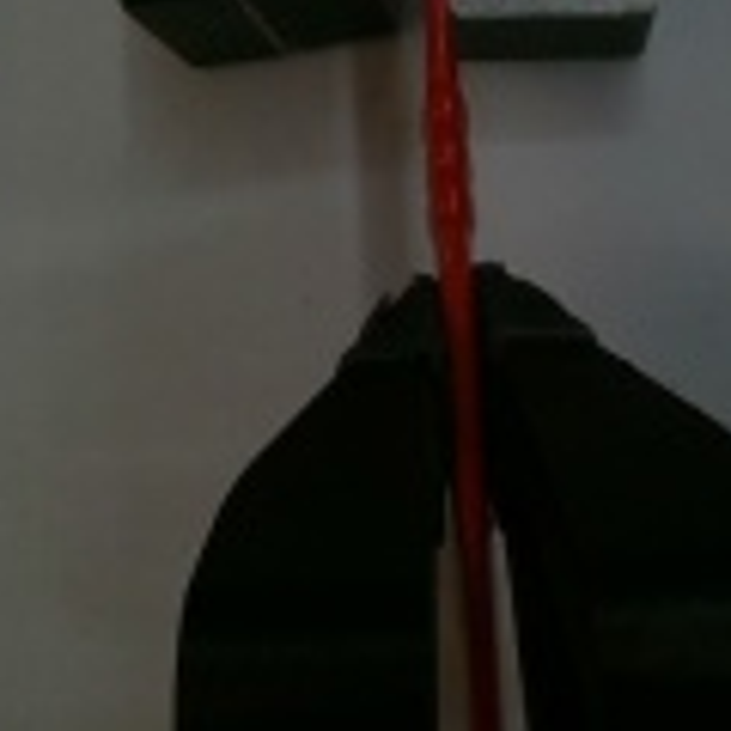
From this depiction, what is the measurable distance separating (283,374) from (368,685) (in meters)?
0.12

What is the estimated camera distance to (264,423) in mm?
188

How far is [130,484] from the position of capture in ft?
0.64

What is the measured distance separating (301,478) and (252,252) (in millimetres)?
103

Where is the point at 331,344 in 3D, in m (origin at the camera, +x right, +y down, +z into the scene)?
(-0.006, -0.003, 0.186)

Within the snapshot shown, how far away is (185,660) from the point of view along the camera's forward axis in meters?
0.07

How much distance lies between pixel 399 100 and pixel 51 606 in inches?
4.00

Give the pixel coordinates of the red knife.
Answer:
(453, 167)

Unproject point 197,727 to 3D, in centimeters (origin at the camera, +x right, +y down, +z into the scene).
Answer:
(-1.2, 2.0, 7.5)

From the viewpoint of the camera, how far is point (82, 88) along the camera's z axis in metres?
0.20

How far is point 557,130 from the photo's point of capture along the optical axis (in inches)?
6.95

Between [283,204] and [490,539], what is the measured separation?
89mm

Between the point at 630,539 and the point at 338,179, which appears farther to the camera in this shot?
the point at 338,179

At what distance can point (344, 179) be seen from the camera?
0.18 meters

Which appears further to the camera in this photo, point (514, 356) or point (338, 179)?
point (338, 179)

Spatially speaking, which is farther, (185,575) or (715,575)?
(185,575)

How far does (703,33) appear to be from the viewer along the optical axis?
172 millimetres

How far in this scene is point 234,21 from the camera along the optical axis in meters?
0.17
